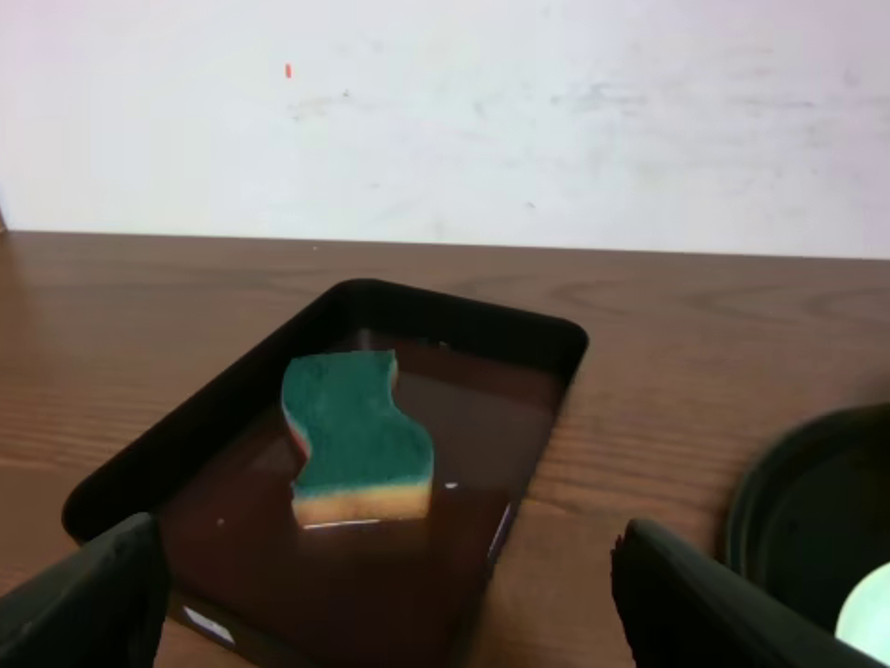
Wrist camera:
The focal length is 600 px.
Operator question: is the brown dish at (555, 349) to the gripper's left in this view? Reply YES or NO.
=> NO
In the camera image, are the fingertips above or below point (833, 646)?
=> above
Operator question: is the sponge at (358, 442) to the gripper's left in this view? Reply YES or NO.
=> YES
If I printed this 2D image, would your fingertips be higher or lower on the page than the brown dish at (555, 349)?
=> lower
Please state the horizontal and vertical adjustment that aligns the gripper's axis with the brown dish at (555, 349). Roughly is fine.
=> 0.11m right, then 0.11m down
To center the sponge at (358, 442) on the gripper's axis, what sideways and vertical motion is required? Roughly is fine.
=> 0.02m left, then 0.12m down
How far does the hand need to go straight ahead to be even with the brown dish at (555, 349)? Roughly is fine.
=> 0.28m
